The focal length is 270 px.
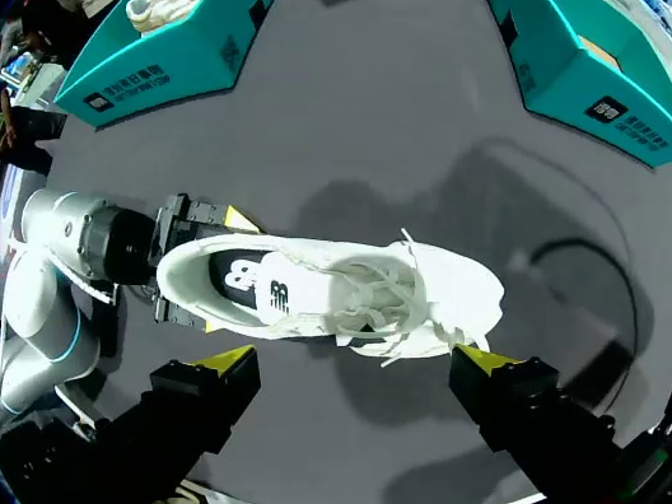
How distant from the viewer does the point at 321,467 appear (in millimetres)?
261

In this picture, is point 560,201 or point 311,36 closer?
point 560,201

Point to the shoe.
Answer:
(325, 292)

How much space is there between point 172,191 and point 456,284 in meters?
0.348

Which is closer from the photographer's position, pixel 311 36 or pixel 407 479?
pixel 407 479

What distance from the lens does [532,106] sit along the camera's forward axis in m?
0.242

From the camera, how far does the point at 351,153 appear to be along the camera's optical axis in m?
0.279

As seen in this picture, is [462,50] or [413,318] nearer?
[413,318]

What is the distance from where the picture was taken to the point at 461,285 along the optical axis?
199 millimetres

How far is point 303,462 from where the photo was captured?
0.264 metres

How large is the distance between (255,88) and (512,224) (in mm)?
361

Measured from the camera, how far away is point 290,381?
0.890 feet

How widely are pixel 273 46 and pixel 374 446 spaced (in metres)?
0.551

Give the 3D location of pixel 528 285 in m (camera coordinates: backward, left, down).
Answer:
(-0.245, -0.216, 0.038)

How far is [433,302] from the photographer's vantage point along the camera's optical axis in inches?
7.81

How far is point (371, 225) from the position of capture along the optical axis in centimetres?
27.1

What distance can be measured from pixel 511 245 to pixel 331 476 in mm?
360

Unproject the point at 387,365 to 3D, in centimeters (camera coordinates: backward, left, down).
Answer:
(-26.0, -5.2, 11.9)
